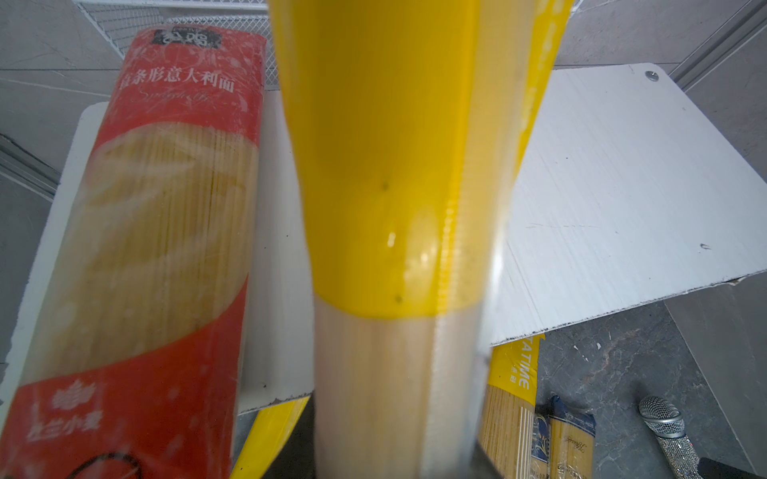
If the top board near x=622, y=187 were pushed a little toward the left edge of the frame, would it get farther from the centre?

No.

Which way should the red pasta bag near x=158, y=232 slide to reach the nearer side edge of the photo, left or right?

Left.

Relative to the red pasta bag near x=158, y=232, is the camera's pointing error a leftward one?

No.

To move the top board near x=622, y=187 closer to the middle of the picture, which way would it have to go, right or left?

Left.

